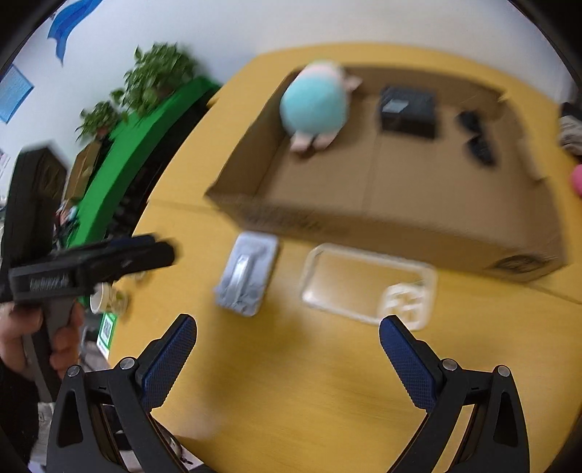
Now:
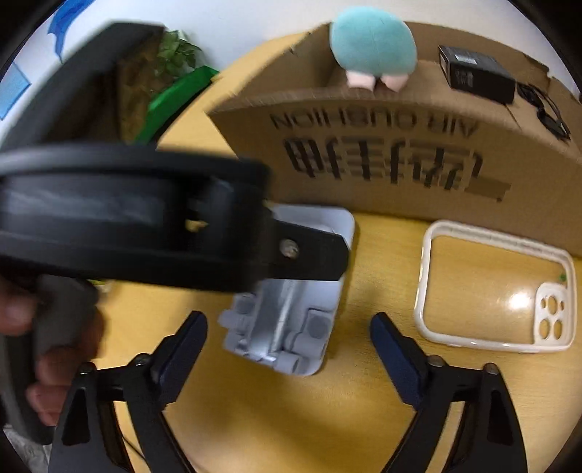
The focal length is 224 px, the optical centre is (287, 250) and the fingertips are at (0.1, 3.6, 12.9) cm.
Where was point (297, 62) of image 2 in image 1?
[255, 135]
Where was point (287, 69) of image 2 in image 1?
[247, 148]
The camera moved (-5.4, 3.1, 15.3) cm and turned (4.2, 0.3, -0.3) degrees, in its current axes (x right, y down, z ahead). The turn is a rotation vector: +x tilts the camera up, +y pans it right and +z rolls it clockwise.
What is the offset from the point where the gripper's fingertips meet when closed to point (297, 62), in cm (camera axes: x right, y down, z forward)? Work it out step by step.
Match in image 1: (255, 135)
Lens distortion: too large to triangulate
Estimated depth ≈ 15.7 cm
Right of the camera ≈ 1.0 cm
Down from the camera ≈ -18.1 cm
Offset = (right, down, depth) - fingertips = (1.0, -18.1, 15.7) - (0.1, 3.6, 12.9) = (0.9, -21.7, 2.8) cm
Is that point where the fingertips would close? no
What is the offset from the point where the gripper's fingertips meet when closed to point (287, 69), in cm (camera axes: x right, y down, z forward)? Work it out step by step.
Match in image 1: (247, 148)
Lens distortion: too large to triangulate
Estimated depth ≈ 14.8 cm
Right of the camera ≈ 0.0 cm
Down from the camera ≈ -15.9 cm
Offset = (right, down, depth) - fingertips = (0.0, -15.9, 14.8) - (0.1, 3.6, 12.9) = (-0.1, -19.5, 1.9) cm
Is that point where the fingertips would close? no
